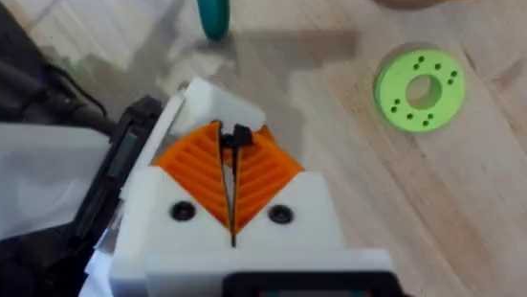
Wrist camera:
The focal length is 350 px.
Which object, the small dark screw @ 279,212 or the green disc, has more distance to the camera?
(A) the green disc
(B) the small dark screw
Answer:
A
Tell me if the green disc would slide into a 20 centimetres opening without touching the sides.
(A) No
(B) Yes
Answer:
B
